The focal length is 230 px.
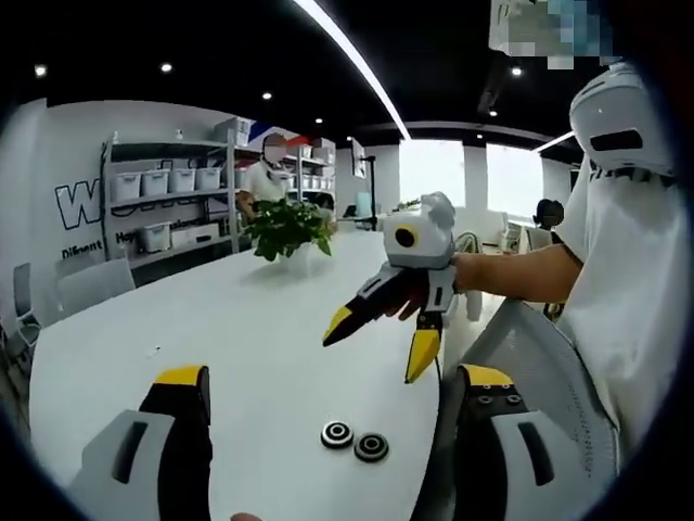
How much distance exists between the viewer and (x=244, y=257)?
1.248m

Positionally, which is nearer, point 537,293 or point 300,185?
point 537,293

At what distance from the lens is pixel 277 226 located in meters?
0.808

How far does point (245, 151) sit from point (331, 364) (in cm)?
298.1

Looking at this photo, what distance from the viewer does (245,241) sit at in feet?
9.328

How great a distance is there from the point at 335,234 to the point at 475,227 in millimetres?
4770

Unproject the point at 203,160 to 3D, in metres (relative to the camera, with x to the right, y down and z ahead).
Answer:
(-1.830, -1.376, 2.382)

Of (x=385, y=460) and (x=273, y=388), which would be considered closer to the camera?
(x=385, y=460)

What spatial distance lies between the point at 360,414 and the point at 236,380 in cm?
22.9

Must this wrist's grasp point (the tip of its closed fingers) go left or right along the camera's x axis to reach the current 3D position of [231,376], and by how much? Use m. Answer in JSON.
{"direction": "left", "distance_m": 0.215}

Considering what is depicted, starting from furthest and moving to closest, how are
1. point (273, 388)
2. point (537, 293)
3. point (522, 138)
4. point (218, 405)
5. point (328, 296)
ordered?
point (522, 138) > point (328, 296) > point (273, 388) > point (218, 405) > point (537, 293)

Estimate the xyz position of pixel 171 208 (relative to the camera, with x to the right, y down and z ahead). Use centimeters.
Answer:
(-205.1, -67.4, 214.0)

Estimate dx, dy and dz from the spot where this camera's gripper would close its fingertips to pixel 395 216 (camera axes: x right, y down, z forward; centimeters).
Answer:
(5.2, -11.1, 12.3)

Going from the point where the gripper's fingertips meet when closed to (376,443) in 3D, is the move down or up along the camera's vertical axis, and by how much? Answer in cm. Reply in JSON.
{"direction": "down", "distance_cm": 16.8}

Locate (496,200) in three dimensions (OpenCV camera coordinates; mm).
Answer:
(3886, -1647, 4735)

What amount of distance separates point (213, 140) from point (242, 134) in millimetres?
443

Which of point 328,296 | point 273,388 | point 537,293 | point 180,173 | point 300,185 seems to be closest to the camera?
point 537,293

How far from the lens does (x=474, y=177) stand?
4.855m

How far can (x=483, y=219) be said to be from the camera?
16.368ft

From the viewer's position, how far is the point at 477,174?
480.0 cm

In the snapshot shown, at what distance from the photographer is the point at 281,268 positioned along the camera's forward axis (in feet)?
3.367

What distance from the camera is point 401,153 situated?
536.7 centimetres

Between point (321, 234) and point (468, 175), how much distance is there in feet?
18.359

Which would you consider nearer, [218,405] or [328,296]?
[218,405]

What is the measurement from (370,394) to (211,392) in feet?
0.911

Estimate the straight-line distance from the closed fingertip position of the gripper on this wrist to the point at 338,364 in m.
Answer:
0.330

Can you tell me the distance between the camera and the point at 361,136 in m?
5.505
